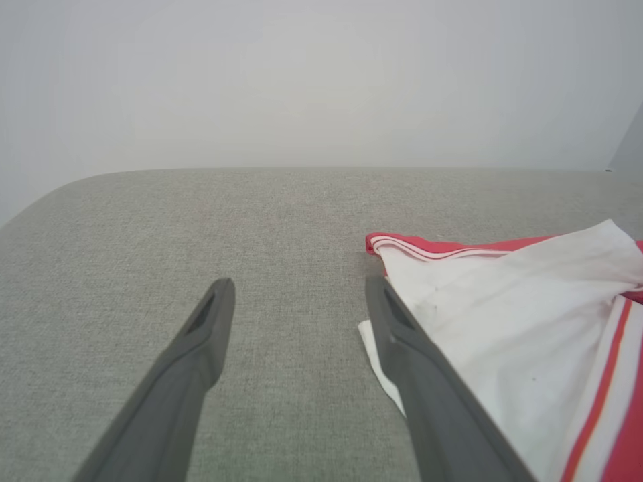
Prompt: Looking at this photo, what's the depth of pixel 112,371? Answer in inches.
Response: about 7.3 inches

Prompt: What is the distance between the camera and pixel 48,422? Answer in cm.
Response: about 16.3 centimeters

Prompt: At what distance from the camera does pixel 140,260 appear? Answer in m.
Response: about 0.261 meters

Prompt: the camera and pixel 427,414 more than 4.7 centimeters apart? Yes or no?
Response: yes

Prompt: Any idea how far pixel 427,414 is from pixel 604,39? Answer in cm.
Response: about 71.5 centimeters

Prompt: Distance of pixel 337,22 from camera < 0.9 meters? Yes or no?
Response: yes

